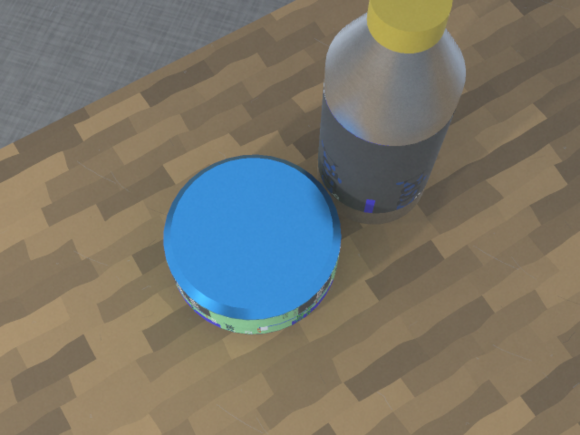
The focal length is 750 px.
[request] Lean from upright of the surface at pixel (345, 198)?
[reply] approximately 0°
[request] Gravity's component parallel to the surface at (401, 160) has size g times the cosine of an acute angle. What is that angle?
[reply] approximately 0°
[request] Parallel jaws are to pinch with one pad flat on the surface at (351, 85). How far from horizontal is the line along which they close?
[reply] approximately 29°
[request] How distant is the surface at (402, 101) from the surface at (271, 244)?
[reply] approximately 10 cm
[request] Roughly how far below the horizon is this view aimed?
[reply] approximately 67°
